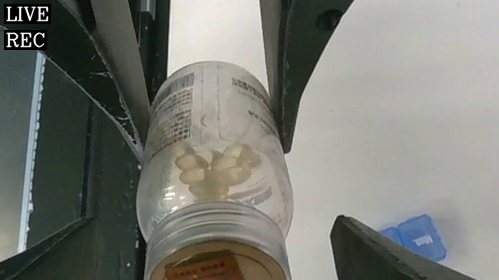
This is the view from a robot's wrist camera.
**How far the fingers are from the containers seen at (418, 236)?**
Around 28.1 cm

